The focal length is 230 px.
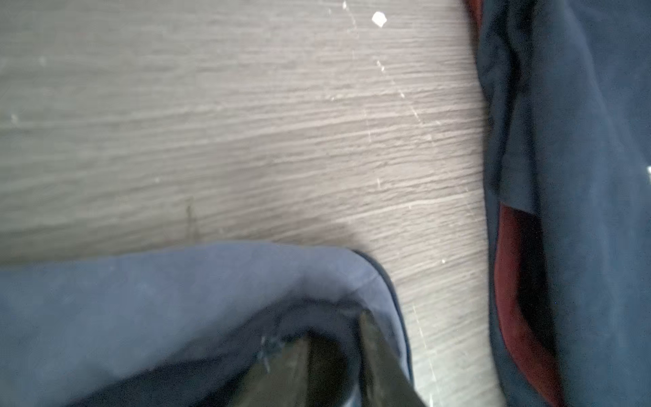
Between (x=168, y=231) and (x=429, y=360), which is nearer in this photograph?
(x=168, y=231)

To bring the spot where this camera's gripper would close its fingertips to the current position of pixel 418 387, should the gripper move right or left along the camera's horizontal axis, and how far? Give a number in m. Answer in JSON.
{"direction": "right", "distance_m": 0.043}

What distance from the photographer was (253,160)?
0.316 ft

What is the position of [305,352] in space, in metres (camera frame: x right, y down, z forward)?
(-0.007, 0.046, 0.072)

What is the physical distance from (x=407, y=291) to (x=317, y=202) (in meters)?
0.060

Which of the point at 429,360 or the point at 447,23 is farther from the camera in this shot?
the point at 447,23

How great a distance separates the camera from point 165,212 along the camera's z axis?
86 mm

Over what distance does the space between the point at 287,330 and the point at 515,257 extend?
127 mm

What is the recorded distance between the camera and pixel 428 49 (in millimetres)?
128

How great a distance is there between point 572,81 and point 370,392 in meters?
0.152

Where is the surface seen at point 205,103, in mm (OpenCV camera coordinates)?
(-50, -36, 93)

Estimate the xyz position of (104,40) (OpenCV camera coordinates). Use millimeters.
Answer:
(-84, -55, 85)

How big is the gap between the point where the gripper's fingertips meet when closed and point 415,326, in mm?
46

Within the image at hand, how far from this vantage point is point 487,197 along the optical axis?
130 mm

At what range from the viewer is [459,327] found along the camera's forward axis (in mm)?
119

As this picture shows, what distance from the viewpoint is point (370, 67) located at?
0.117 metres

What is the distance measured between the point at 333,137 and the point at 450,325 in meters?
0.107

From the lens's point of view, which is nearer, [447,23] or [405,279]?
[405,279]

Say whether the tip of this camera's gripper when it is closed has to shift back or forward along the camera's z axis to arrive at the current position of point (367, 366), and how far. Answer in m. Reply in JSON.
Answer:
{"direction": "back", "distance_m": 0.026}

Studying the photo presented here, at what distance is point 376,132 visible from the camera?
11.4 cm

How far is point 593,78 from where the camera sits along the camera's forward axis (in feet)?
0.348

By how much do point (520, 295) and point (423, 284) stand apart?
0.059 metres

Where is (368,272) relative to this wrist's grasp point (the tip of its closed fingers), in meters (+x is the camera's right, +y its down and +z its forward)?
(0.017, -0.021, 0.002)

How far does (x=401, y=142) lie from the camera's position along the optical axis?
0.387 ft

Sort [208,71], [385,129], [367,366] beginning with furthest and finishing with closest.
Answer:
[385,129], [208,71], [367,366]

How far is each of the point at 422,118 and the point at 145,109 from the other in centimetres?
12.6

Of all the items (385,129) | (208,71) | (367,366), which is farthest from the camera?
(385,129)
